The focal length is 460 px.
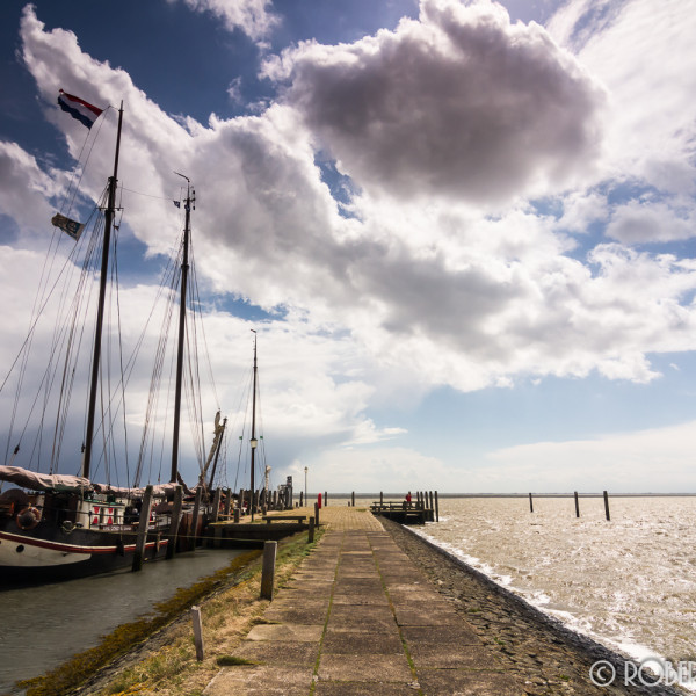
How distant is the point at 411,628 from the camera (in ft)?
25.9

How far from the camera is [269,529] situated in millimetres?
26109

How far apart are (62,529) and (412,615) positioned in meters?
14.6

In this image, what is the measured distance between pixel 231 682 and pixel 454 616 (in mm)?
4768

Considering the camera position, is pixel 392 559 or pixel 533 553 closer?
pixel 392 559

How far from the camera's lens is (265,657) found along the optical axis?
21.0 feet

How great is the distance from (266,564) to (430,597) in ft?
12.3

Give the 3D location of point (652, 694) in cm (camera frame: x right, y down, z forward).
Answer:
(522, 593, 782)

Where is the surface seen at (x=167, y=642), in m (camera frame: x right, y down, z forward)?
(-3.47, 5.66, 8.79)

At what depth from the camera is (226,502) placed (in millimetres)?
33406

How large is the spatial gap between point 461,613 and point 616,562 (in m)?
17.9

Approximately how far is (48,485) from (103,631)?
25.5ft

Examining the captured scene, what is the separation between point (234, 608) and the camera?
29.1 feet

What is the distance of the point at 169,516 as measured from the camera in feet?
85.0

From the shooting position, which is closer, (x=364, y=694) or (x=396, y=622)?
(x=364, y=694)

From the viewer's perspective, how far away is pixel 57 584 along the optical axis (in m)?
16.6

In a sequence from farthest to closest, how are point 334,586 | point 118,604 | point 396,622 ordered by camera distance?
1. point 118,604
2. point 334,586
3. point 396,622

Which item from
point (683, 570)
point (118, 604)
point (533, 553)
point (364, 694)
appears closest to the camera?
point (364, 694)

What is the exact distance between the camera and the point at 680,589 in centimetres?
1703

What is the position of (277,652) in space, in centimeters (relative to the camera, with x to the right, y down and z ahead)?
(-101, 440, 660)

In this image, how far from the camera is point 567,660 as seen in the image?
810 cm

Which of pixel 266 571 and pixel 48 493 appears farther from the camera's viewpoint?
pixel 48 493

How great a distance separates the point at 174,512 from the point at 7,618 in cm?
1080
